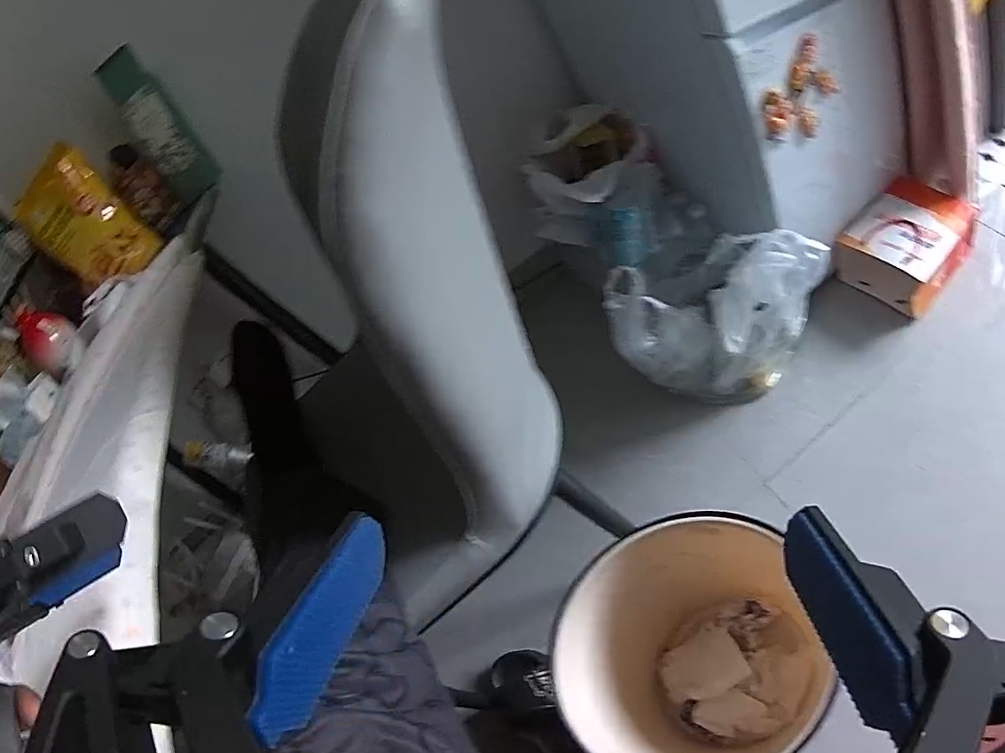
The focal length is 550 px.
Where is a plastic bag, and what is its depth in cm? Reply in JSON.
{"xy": [726, 332], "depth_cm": 81.7}
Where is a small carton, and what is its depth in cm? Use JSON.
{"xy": [914, 235], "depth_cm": 87.7}
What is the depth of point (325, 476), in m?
0.554
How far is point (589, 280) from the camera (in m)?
1.201
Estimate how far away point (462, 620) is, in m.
0.871
